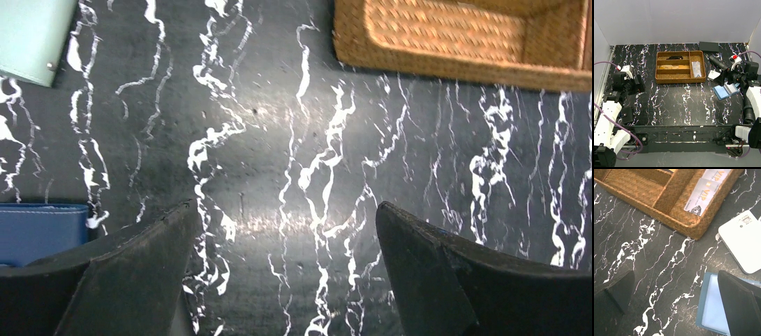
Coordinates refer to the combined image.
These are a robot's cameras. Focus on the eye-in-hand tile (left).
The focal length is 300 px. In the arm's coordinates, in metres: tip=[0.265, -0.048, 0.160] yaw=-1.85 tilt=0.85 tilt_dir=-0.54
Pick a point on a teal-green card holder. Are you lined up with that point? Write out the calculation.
Teal-green card holder: pixel (26, 34)
Spot straight below the gripper: (245, 180)
Error right in the image ≈ -0.163 m
Error up in the image ≈ 0.115 m
Image right, in the arm's axes = (cos(yaw), sin(yaw)) = (cos(-1.85), sin(-1.85)) = (-0.276, -0.961)
Image up, in the arm's axes = (-sin(yaw), cos(yaw)) = (0.961, -0.276)
Move = error right × image right + error up × image up = -0.163 × (-0.276, -0.961) + 0.115 × (0.961, -0.276) = (0.156, 0.125) m
New position = tip + move = (0.265, -0.048) + (0.156, 0.125) = (0.421, 0.077) m
Distance to move = √(0.156² + 0.125²) = 0.200 m
Lined up (within 0.02 m)? 0.200 ≥ 0.02, so no
